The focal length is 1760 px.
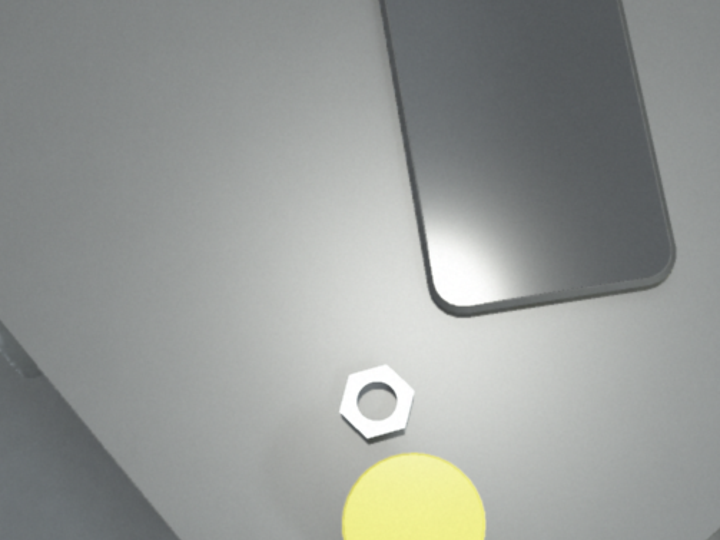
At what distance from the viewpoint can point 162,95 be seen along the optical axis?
1.829 feet

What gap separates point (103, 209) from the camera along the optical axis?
546 millimetres

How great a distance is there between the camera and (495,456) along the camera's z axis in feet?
1.696

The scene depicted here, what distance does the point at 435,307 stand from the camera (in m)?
0.532

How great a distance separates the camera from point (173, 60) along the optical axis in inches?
22.09

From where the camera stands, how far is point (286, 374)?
0.527 meters

